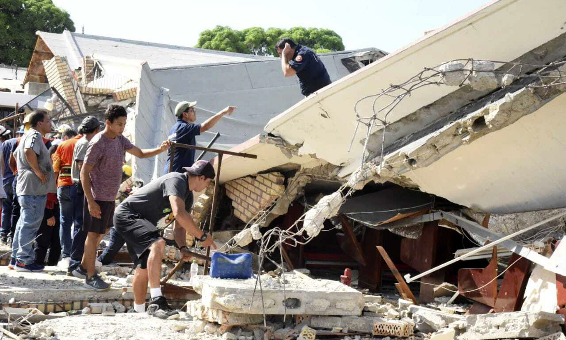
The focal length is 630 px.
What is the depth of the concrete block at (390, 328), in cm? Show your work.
Edge pixels: (372, 327), (414, 329)
True size ≈ 32.5 cm
Size in pixels = sqrt((414 - 372)^2 + (329 - 327)^2) = 42 px
Depth = focal length * true size / size in pixels = 630 * 32.5 / 42 = 487.5 cm
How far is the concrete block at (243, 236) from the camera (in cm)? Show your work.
Edge pixels: (234, 241), (251, 232)
True size ≈ 22.5 cm
Size in pixels = sqrt((251 - 234)^2 + (241 - 232)^2) = 19 px
Depth = focal length * true size / size in pixels = 630 * 22.5 / 19 = 746.1 cm
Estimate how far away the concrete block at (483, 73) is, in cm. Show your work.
Edge pixels: (483, 60), (483, 91)
True size ≈ 23.0 cm
Size in pixels = 91 - 60 = 31 px
Depth = focal length * true size / size in pixels = 630 * 23.0 / 31 = 467.4 cm
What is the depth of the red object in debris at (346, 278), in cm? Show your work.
Edge pixels: (348, 267), (347, 285)
True size ≈ 16.9 cm
Size in pixels = sqrt((348 - 347)^2 + (285 - 267)^2) = 18 px
Depth = focal length * true size / size in pixels = 630 * 16.9 / 18 = 591.5 cm
